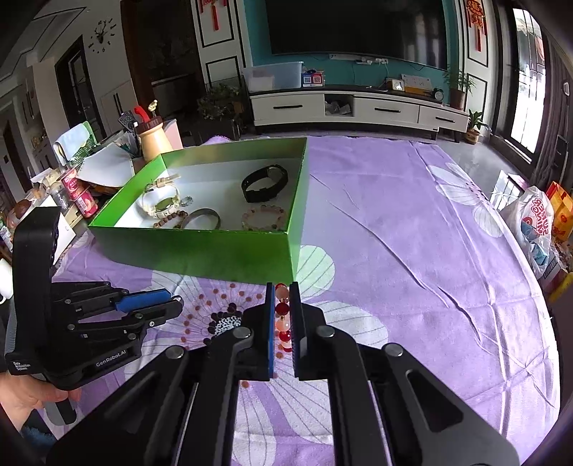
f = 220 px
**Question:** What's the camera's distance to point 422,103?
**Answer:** 1365mm.

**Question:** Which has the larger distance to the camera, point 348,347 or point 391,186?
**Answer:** Point 391,186.

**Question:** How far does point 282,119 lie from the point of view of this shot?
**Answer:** 1688mm.

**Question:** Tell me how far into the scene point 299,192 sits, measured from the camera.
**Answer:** 219mm.

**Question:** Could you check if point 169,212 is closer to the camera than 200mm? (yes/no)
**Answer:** No.

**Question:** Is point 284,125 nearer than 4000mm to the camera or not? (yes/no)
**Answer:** Yes.

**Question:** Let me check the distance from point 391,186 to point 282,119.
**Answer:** 1637mm.

